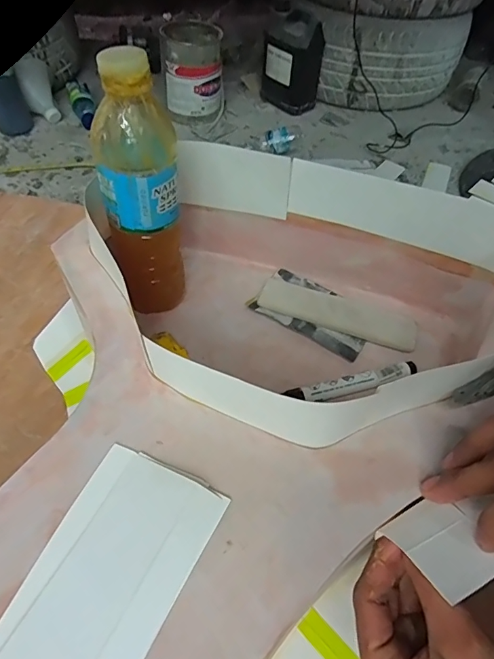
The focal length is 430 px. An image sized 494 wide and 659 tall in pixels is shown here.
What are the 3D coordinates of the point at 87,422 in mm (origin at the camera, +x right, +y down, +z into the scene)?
(-98, 57, 265)

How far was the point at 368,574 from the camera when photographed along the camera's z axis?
24.3 cm

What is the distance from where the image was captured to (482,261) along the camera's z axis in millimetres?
370

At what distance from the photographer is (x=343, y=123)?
1274mm

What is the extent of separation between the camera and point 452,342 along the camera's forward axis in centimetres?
41.7

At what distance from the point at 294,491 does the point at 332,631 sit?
0.487 feet

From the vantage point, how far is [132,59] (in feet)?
0.89

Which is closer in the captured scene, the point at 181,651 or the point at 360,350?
the point at 181,651

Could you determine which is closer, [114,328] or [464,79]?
[114,328]

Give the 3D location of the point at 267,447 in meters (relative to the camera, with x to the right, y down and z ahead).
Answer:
(0.012, 0.071, 0.260)

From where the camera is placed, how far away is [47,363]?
1.453 ft

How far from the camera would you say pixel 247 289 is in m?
0.45

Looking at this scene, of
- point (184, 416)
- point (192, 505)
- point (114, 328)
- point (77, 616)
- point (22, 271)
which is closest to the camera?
point (77, 616)

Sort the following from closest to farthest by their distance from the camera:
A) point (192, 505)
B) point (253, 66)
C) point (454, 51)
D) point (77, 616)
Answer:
point (77, 616), point (192, 505), point (454, 51), point (253, 66)

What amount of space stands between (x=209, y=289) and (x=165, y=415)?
7.84 inches

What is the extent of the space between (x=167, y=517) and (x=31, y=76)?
4.344 feet

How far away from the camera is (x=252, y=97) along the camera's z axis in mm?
1357

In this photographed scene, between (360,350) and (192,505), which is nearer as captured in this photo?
(192,505)

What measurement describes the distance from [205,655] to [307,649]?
147 millimetres

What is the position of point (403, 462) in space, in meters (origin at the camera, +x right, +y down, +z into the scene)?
(0.093, 0.079, 0.258)

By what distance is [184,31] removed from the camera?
118.4cm

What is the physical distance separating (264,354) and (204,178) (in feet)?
0.57

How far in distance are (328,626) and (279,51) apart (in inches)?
52.68
